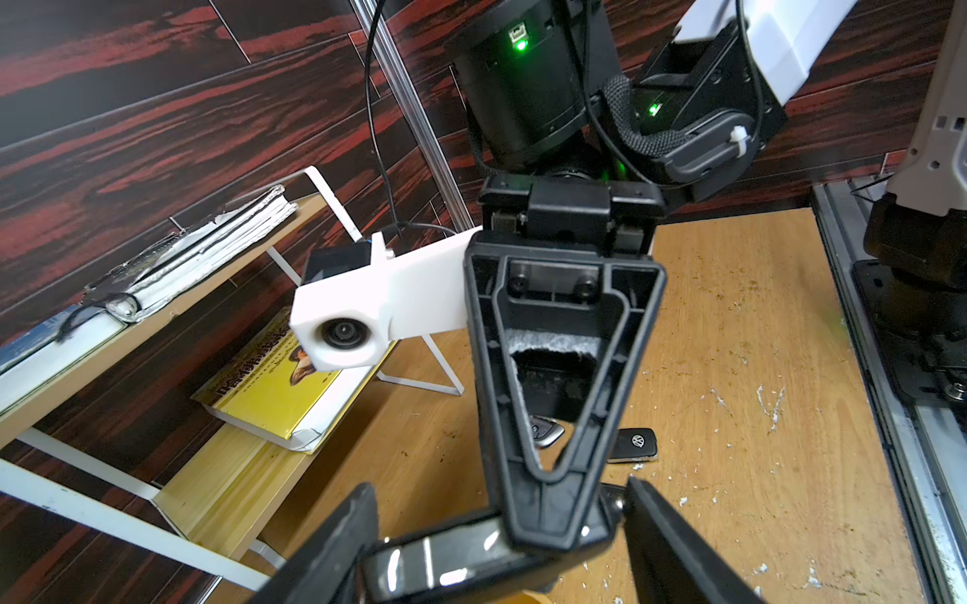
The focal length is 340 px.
Compared with the jaws, the black car key at (639, 445) is off to the right.
The black car key at (639, 445) is at a depth of 36.5 cm.
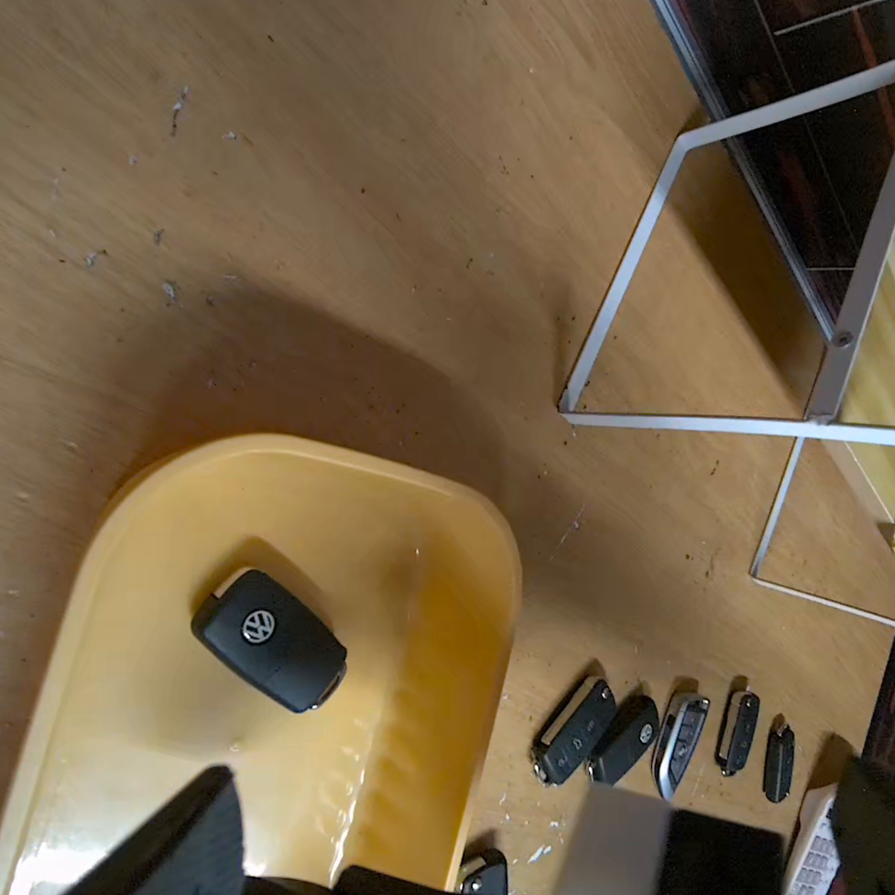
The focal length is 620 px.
Compared with the jaws, the small black key at (267, 637) is off to the left.
The small black key at (267, 637) is at a depth of 25.4 cm.
